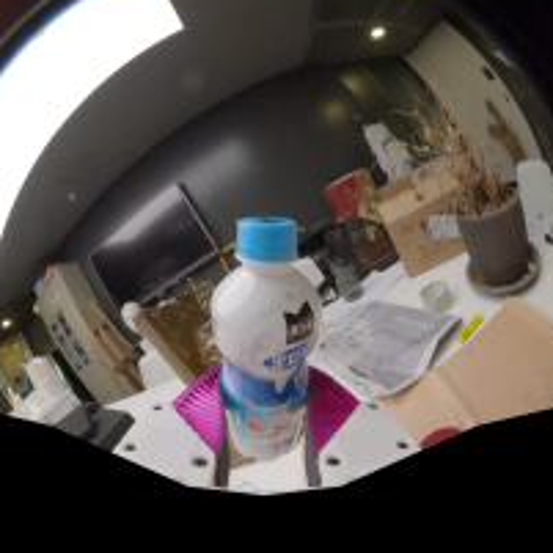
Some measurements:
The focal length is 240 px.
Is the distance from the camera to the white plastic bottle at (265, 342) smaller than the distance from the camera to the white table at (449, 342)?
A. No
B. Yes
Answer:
B
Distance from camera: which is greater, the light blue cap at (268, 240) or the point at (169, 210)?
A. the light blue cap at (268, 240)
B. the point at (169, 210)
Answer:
B
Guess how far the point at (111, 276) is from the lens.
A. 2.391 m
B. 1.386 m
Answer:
A
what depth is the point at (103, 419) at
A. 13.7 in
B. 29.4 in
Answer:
B
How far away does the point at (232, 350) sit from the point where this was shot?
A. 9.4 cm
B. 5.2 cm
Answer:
A
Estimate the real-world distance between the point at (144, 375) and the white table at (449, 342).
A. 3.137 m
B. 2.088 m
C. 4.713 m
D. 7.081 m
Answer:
B
